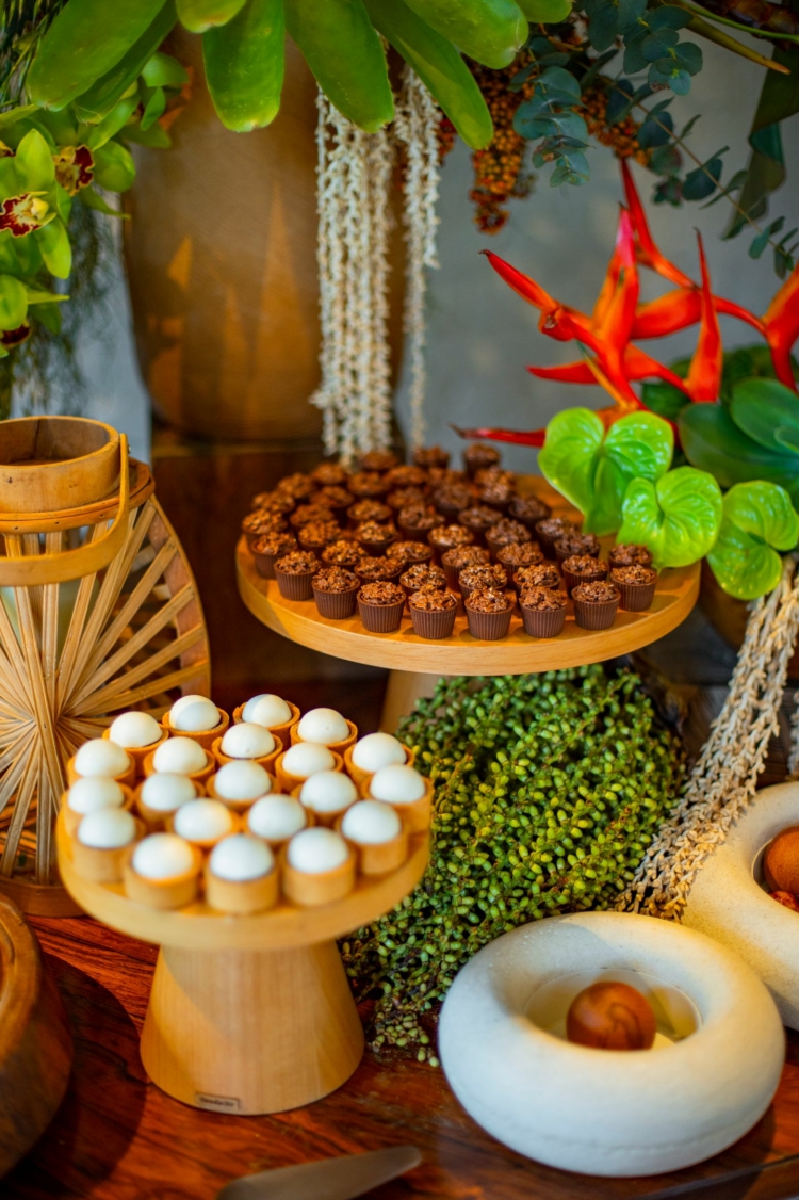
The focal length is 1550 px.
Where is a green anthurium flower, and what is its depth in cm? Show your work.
Location: (604, 460)
Endpoints: (548, 479), (673, 436)
Apparent size = √((673 − 548)² + (479 − 436)²) = 132 px
Actual size ≈ 10.1 cm
Depth = focal length × actual size ÷ apparent size = 1550 × 10.1 ÷ 132 = 118.6 cm
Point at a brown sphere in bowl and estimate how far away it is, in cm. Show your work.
Location: (610, 1018)
Endpoints: (568, 1012), (654, 1022)
Apparent size = √((654 − 568)² + (1022 − 1012)²) = 87 px
Actual size ≈ 5.1 cm
Depth = focal length × actual size ÷ apparent size = 1550 × 5.1 ÷ 87 = 90.9 cm
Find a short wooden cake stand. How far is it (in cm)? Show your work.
Location: (467, 648)
Endpoints: (268, 627), (686, 616)
Apparent size = √((686 − 268)² + (627 − 616)²) = 418 px
Actual size ≈ 28.7 cm
Depth = focal length × actual size ÷ apparent size = 1550 × 28.7 ÷ 418 = 106.4 cm
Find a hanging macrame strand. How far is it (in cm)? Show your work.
Location: (417, 229)
Endpoints: (417, 78), (417, 446)
Apparent size = 446 − 78 = 368 px
Actual size ≈ 28.5 cm
Depth = focal length × actual size ÷ apparent size = 1550 × 28.5 ÷ 368 = 120.0 cm
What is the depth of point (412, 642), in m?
1.05
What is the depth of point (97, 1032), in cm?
98.6
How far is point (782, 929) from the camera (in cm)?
99.1
